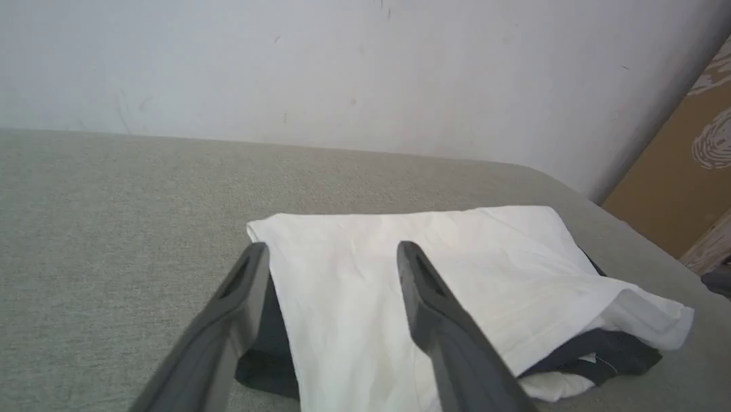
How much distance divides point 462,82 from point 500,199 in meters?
0.33

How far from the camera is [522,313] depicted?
0.25 metres

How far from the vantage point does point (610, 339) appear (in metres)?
0.27

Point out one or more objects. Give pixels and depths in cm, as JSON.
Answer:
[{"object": "brown board", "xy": [713, 151], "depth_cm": 84.6}, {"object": "garment", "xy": [388, 294], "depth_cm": 24.5}]

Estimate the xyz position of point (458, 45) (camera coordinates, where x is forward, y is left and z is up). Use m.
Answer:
(0.648, -0.177, 0.305)

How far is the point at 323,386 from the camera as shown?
17.3 cm

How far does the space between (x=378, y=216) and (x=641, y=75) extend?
3.092 ft

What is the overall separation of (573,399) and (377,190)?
26.1cm

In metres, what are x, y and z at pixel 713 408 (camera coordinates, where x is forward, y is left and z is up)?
(0.302, -0.315, -0.183)

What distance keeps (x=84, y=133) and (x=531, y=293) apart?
1.640 feet

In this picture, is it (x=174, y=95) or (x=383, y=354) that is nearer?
(x=383, y=354)

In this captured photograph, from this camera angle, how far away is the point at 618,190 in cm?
104.8

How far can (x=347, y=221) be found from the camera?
30.6 cm

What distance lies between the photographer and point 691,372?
0.33 meters

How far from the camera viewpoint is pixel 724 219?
2.801 ft

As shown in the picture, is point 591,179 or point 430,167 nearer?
point 430,167

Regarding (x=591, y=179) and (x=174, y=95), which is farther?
(x=591, y=179)

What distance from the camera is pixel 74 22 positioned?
16.47 inches
